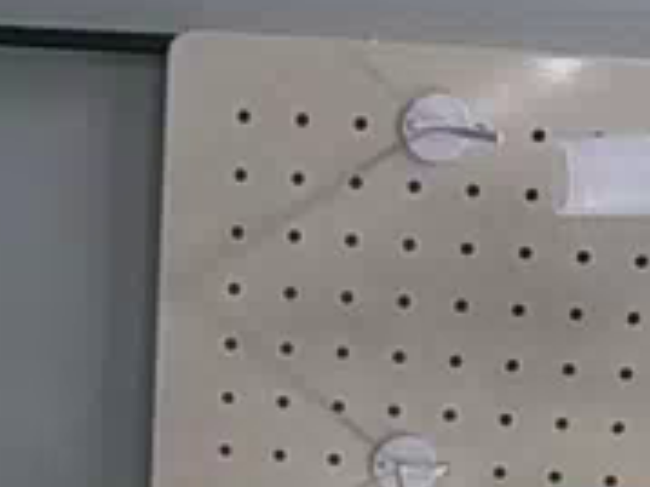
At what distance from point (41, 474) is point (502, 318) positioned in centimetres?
27.8

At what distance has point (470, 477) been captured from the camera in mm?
411

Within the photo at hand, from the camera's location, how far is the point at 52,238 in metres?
0.431

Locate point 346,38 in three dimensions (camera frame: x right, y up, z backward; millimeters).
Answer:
(11, 107, -417)

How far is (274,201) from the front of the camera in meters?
0.397

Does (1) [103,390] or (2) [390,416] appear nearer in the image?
(2) [390,416]

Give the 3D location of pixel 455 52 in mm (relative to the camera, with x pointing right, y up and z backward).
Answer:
(62, 92, -390)

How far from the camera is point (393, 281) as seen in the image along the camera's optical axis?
400mm

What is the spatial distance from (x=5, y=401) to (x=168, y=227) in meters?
0.153

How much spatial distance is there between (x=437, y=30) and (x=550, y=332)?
0.543ft

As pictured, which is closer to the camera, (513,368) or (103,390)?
(513,368)

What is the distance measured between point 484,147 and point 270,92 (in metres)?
0.108

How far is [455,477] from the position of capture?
411 millimetres

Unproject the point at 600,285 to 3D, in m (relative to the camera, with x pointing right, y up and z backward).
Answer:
(0.137, -0.021, -0.401)

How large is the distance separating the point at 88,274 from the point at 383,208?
0.551 feet

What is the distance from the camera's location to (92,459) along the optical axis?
44.8cm

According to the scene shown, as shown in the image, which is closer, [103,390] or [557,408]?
[557,408]

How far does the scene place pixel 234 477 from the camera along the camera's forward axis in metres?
0.412

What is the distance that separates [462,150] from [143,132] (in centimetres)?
16.8

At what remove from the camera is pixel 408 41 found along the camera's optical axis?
41.8cm

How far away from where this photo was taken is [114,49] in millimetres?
412
